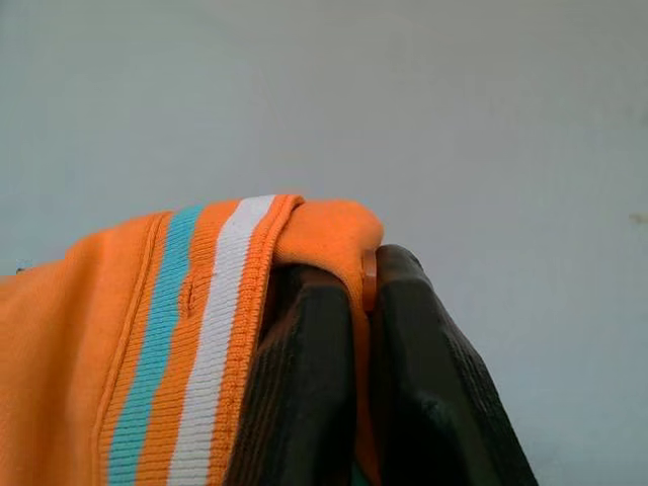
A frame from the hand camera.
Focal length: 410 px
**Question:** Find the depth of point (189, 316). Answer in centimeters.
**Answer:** 8 cm

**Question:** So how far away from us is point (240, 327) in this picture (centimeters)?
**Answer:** 8 cm

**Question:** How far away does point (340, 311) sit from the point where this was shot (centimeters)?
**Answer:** 7 cm

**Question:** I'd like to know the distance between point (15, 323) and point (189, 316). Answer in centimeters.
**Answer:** 4 cm

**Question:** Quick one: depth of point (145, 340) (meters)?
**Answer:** 0.09 m

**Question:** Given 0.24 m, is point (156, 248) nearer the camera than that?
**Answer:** Yes

